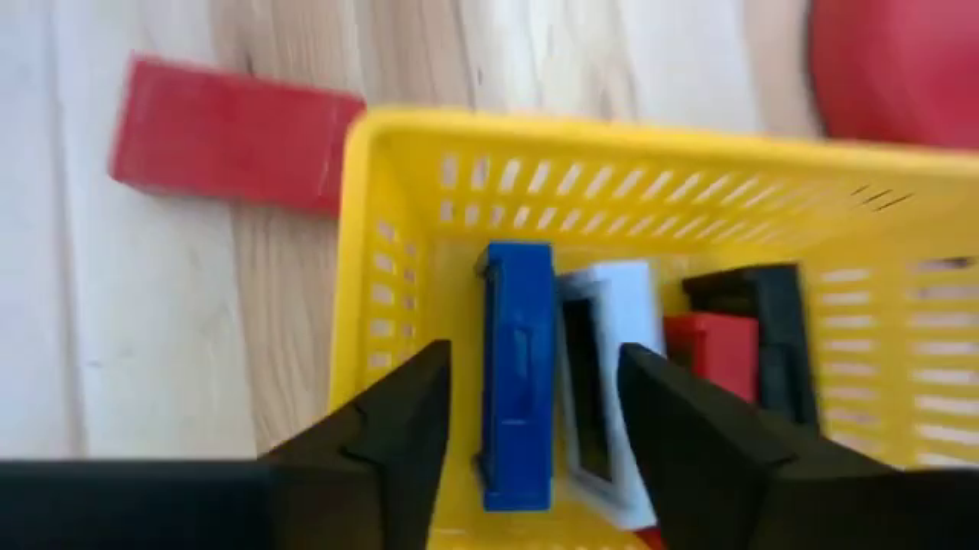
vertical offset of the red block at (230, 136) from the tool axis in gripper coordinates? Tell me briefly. Move 0.045 metres up.
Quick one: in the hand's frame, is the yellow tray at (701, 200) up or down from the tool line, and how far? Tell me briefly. The gripper should go 0.031 metres up.
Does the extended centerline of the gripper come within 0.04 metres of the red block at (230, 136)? no
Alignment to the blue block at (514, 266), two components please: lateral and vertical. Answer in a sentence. The planar move that aligns the end effector with the blue block at (514, 266) is 0.005 metres left and 0.020 metres up.
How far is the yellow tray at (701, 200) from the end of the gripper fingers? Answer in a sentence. The straight-line distance between the gripper tips and the yellow tray at (701, 200) is 0.058 metres.
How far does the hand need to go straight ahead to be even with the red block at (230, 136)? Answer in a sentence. Measured along the approach axis, the fingertips are short of the red block at (230, 136) by 0.041 metres.
